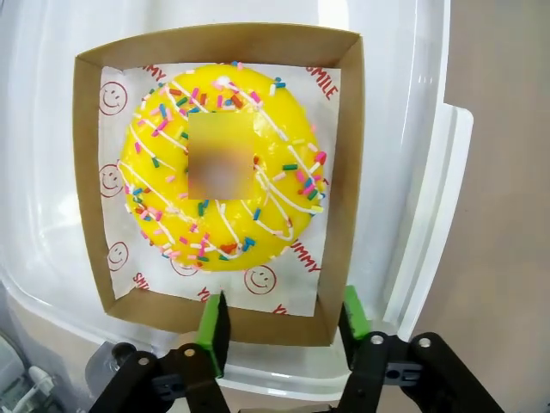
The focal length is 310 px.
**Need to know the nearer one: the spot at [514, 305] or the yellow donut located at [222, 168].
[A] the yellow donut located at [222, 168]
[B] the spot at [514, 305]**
A

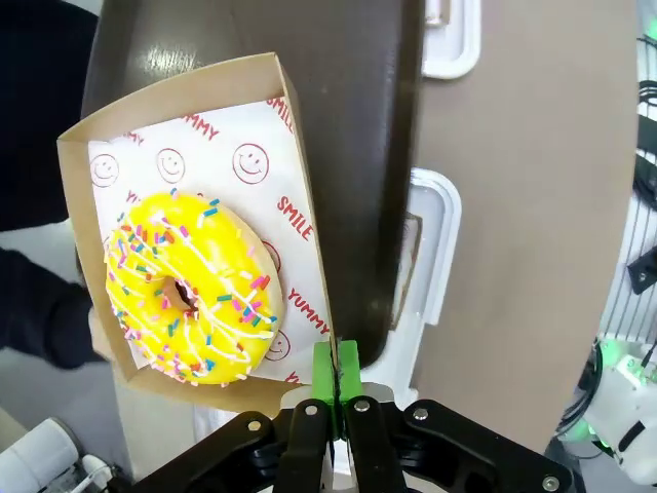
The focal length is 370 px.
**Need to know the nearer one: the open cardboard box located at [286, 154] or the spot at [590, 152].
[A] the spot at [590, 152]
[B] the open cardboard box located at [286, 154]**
B

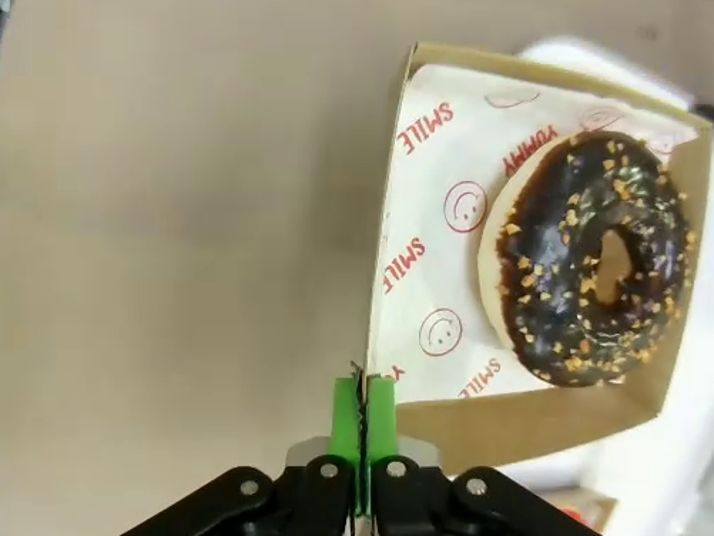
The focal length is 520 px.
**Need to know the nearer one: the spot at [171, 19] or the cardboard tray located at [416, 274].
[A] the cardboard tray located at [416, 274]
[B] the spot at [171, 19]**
A

